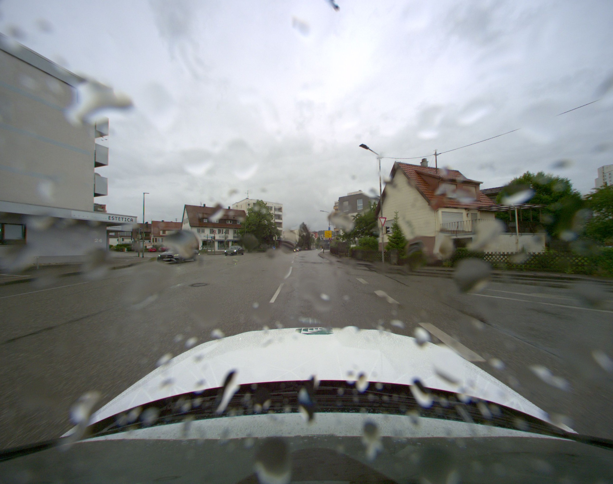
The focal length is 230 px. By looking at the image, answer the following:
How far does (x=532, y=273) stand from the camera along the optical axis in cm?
1016

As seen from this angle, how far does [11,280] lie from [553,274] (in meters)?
22.9

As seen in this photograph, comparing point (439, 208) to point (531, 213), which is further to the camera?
point (531, 213)

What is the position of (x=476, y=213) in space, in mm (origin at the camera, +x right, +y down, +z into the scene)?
(13959, -2266, 19325)

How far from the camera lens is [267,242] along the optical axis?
2490 inches

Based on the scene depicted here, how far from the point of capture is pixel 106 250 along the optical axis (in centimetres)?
2059

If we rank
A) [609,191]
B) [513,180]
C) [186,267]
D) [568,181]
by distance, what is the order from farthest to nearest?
[513,180], [568,181], [609,191], [186,267]

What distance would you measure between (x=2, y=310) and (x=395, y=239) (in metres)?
18.5

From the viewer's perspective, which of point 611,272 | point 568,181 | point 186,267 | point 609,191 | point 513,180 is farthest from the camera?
point 513,180

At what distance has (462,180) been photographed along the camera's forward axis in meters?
19.7

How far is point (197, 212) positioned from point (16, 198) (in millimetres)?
48992

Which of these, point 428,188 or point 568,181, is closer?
point 428,188

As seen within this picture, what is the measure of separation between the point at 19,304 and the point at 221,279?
5.46 meters

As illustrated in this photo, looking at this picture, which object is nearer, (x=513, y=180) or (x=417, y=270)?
(x=417, y=270)

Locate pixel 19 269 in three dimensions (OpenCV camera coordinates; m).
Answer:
(-17.62, 1.75, 13.89)

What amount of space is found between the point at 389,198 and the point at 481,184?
25.7 feet

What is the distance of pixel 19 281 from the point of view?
982cm

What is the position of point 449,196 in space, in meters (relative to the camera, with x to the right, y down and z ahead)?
(11.62, -3.63, 19.23)

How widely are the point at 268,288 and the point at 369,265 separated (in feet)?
34.9

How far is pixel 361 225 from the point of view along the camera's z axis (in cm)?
2769

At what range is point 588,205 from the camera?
53.0ft

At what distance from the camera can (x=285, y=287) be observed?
8.02m

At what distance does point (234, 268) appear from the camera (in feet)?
46.8
